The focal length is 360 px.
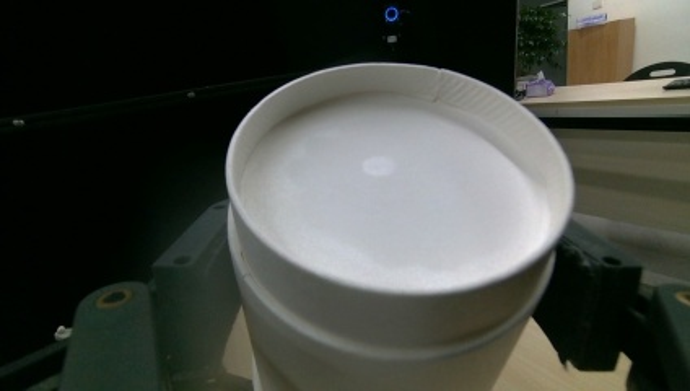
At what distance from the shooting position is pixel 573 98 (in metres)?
1.51

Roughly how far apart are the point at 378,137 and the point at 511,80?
136.3cm

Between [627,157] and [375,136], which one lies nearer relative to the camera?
[375,136]

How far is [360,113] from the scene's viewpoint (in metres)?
0.10

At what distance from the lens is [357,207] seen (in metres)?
0.08

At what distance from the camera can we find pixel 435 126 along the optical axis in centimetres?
9.3

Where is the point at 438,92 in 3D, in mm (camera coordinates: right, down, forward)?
(26, -28, 97)

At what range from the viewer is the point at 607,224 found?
1.65 m

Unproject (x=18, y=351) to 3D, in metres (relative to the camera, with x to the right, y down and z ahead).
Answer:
(-0.959, 0.459, 1.038)

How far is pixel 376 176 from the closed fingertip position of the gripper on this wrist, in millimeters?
31

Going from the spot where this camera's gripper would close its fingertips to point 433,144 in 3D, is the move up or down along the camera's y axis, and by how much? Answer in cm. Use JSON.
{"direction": "up", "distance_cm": 1.9}

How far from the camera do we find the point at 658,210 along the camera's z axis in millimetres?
1318

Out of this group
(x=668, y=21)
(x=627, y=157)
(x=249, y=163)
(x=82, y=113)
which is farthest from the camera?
(x=668, y=21)

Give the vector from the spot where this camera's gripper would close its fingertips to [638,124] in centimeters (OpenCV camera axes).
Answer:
(81.7, -20.4, 87.2)

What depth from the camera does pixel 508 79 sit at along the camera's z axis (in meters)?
1.25

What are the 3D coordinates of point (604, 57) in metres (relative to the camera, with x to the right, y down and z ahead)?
(2.619, -1.381, 3.532)

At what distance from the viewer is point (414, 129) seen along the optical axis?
0.09m

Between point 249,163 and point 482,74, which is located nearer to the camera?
point 249,163

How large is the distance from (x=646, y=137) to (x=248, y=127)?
164.9cm

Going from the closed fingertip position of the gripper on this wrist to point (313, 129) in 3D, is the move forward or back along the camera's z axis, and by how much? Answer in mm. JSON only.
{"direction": "back", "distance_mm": 22}

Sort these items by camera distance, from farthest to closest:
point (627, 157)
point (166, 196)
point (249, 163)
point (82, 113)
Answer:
1. point (627, 157)
2. point (166, 196)
3. point (82, 113)
4. point (249, 163)

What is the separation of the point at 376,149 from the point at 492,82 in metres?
1.38

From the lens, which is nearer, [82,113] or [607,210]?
[82,113]

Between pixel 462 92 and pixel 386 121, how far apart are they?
0.02m

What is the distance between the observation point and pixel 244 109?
128.4 cm

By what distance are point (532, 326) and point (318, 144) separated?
0.47m

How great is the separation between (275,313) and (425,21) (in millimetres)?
1618
